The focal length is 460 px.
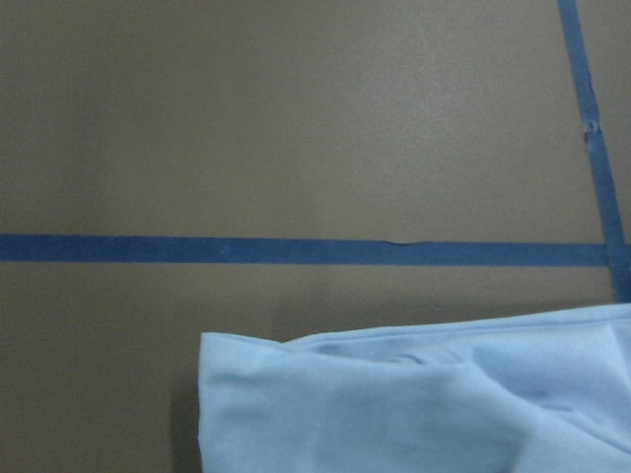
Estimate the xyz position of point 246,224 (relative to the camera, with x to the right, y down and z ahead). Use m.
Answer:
(-0.027, -0.006, 0.177)

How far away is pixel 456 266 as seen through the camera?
182 millimetres

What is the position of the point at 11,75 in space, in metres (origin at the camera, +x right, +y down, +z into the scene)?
(-0.120, -0.065, 0.179)

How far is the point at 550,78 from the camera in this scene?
0.211 m

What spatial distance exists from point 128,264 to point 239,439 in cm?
7.3

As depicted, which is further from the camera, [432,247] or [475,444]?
[432,247]

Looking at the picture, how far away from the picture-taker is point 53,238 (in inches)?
6.52

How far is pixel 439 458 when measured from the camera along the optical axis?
6.11 inches

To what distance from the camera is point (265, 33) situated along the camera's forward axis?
19.8 centimetres

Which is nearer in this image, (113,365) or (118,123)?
(113,365)

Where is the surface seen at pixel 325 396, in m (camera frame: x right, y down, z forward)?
(0.003, 0.052, 0.150)

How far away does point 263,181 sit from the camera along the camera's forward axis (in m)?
0.182

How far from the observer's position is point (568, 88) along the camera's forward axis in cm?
21.1

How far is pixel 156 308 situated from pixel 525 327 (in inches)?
5.33

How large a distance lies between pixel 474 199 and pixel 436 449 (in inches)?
3.86

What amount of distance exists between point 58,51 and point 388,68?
0.449 ft

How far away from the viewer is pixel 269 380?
14.9 centimetres

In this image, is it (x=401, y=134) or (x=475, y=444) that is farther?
(x=401, y=134)

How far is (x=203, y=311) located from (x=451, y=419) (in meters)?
0.094

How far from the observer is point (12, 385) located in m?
0.152
